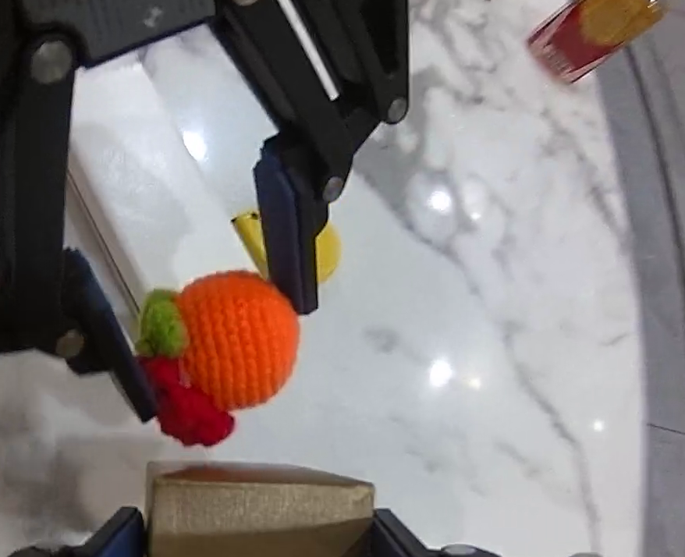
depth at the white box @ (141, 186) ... 26.9 cm
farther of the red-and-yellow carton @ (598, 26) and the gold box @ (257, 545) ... the red-and-yellow carton
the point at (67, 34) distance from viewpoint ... 7.5 cm
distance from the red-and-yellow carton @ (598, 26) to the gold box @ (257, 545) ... 54.6 cm
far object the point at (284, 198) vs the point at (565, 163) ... the point at (565, 163)
